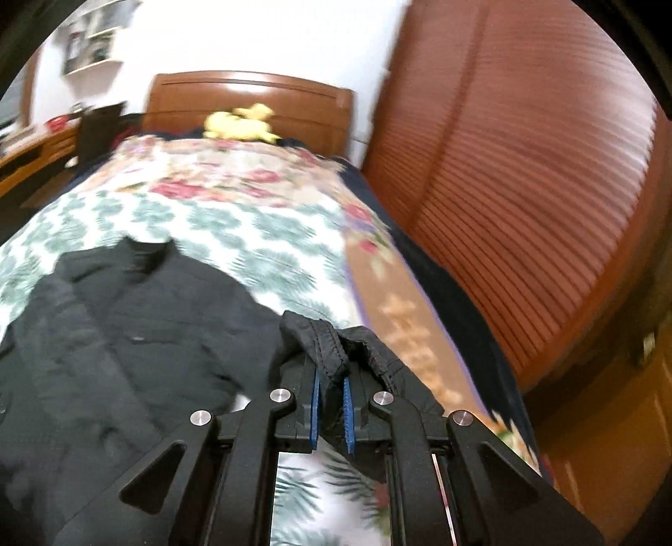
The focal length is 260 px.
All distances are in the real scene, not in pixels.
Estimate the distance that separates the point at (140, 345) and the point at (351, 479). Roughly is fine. ~14 in
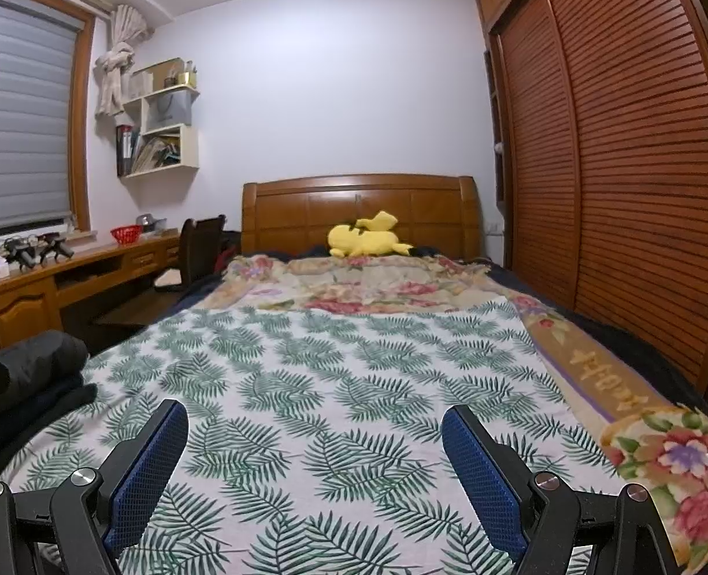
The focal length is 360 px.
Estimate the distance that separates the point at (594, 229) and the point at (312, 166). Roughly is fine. ~66 in
